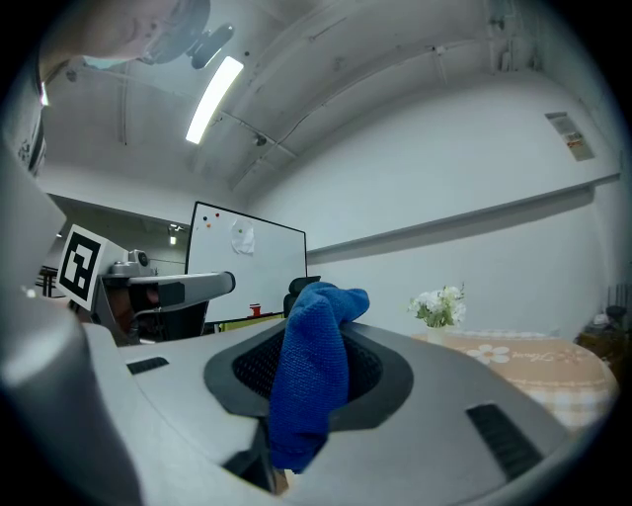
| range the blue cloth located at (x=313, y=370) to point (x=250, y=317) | 4.1 feet |
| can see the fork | no |
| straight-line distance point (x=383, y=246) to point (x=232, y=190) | 10.6 feet |
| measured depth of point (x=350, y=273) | 5.1 feet |
